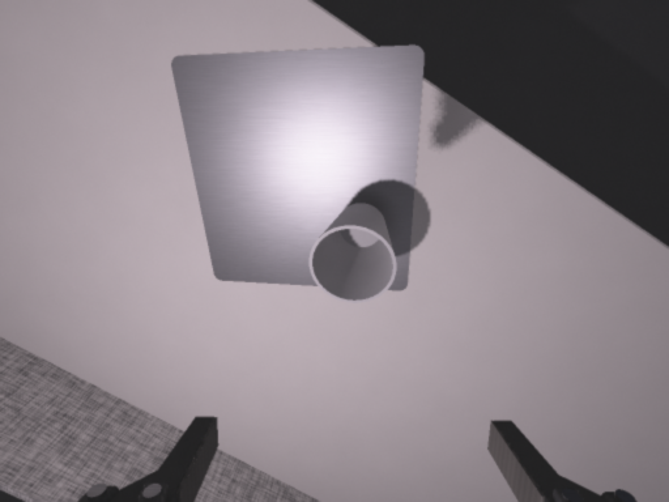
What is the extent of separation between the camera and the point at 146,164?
1.348ft

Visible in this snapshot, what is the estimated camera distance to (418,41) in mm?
938

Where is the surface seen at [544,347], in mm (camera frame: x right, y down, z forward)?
(261, 120, 437)

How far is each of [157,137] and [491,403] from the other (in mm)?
548

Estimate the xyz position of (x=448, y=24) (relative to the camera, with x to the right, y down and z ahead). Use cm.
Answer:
(29.7, -58.9, 91.1)

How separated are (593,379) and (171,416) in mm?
650

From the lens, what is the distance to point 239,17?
13.01 inches

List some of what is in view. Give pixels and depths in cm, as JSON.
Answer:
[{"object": "cup", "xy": [354, 256], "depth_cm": 39.3}]

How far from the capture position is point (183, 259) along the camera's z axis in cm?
46.3

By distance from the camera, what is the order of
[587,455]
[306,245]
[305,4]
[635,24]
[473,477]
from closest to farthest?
[305,4], [306,245], [587,455], [473,477], [635,24]

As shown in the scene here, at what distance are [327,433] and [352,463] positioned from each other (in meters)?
0.080

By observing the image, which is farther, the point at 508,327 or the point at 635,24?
the point at 635,24

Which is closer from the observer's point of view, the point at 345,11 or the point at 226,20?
the point at 226,20

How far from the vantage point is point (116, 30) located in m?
0.352

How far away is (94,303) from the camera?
0.523 metres

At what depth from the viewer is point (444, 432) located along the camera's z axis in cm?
52.9

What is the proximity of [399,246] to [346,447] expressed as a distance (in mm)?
377

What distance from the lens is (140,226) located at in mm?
451
